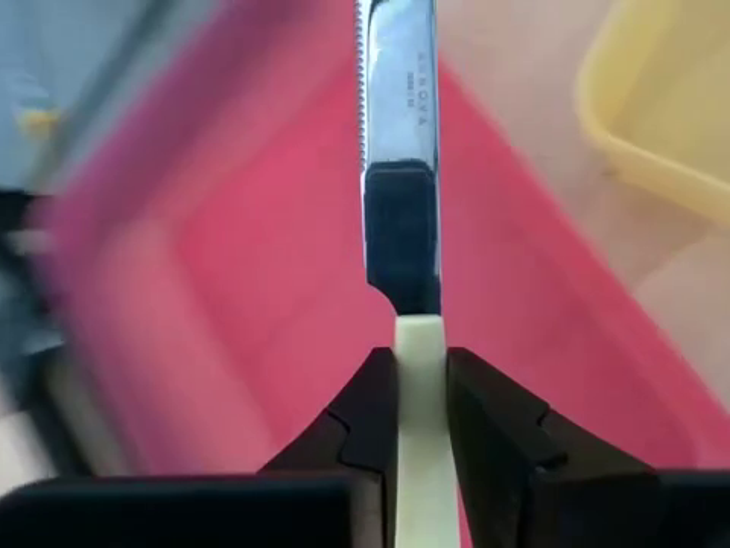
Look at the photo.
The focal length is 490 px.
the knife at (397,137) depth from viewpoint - 0.096 metres
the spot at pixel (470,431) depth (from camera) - 0.083 metres
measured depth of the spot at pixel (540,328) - 0.198 metres
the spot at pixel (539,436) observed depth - 0.066 metres
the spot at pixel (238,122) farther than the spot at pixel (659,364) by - 0.076 metres
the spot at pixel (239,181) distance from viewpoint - 0.256 metres
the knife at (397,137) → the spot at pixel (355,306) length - 0.142 metres
